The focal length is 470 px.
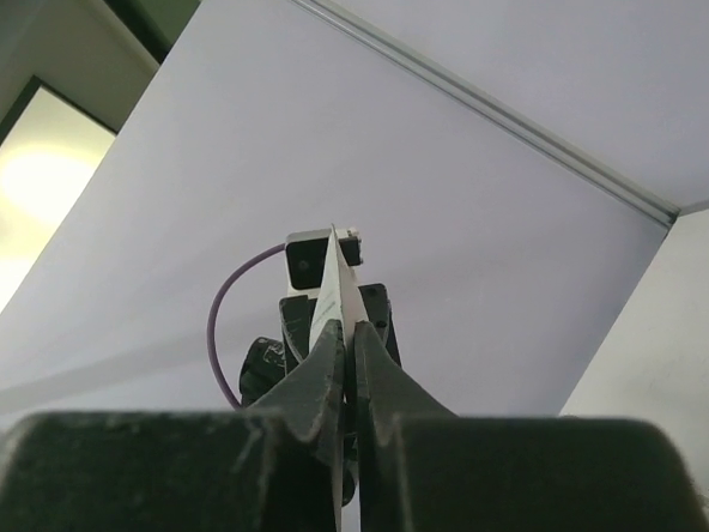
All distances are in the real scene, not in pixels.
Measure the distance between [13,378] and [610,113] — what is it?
1.084 metres

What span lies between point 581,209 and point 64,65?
5.817 ft

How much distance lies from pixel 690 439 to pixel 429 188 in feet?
1.763

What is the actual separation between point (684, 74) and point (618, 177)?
279mm

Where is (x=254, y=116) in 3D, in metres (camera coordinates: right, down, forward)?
(-0.183, -0.272, 0.858)

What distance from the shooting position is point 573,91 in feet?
2.272

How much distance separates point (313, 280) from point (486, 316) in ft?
1.773

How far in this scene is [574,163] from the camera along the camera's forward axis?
0.826 metres

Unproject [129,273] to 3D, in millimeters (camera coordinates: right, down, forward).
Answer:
(-404, 14, 836)

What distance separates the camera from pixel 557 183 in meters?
0.843

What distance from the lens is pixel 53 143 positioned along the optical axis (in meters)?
1.636

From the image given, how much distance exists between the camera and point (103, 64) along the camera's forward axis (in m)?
1.791

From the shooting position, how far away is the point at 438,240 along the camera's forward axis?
0.840 m

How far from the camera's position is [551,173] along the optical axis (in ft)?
2.769

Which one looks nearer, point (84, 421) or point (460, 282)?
point (84, 421)

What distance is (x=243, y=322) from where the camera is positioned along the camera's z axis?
0.821 metres

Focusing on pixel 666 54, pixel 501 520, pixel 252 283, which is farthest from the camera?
pixel 252 283

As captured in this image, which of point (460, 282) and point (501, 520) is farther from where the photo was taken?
point (460, 282)

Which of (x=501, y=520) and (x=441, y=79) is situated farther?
(x=441, y=79)

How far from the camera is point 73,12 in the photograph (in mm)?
1636

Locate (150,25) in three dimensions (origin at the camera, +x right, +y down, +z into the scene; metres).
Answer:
(-0.849, -0.997, 1.946)

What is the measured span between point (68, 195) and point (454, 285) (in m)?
1.478

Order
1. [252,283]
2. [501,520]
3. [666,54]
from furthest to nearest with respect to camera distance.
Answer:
1. [252,283]
2. [666,54]
3. [501,520]
